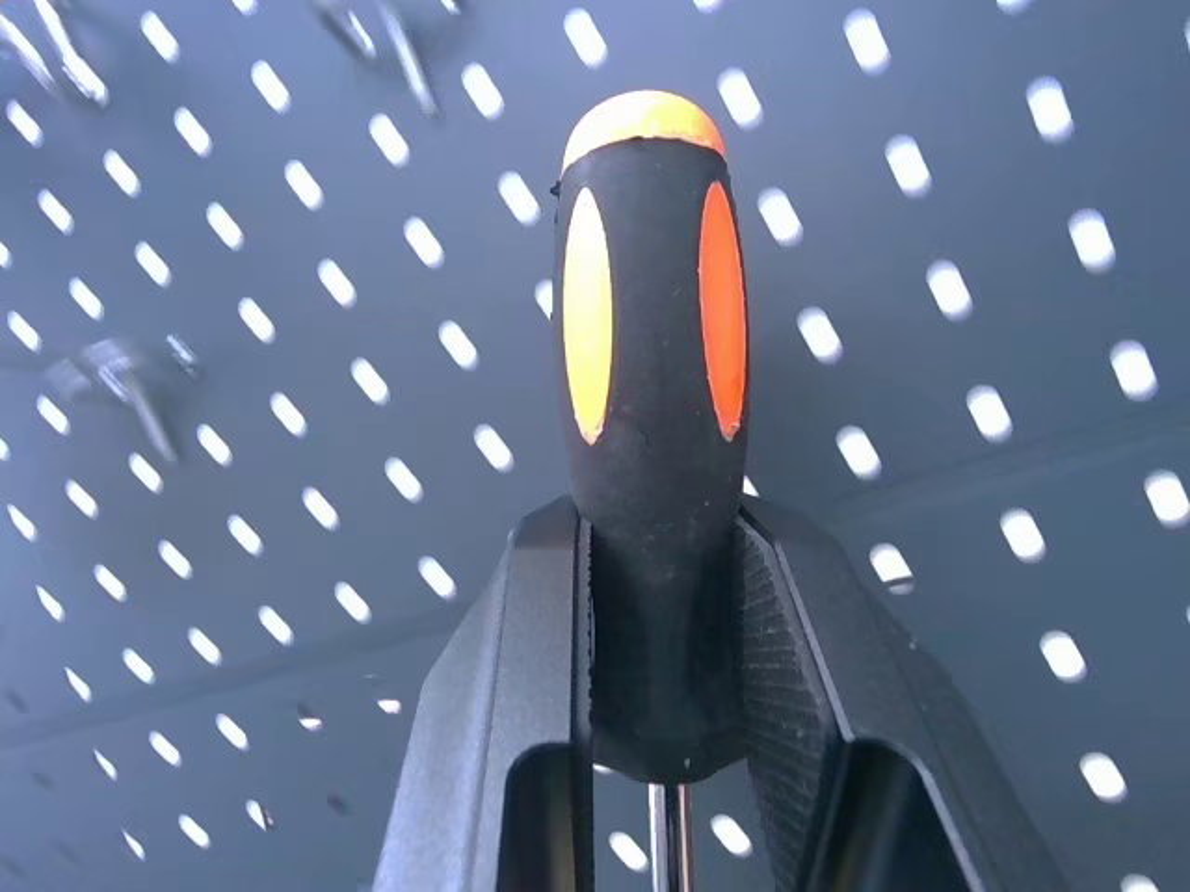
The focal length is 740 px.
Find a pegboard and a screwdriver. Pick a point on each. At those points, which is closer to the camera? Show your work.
Pegboard: at (960, 175), depth ≈ 12.7 cm
Screwdriver: at (651, 320), depth ≈ 7.8 cm
Compare the depths: 7.8 < 12.7
Closer: screwdriver
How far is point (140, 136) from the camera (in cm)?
15.8
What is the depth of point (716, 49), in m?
0.132
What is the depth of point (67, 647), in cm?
18.3
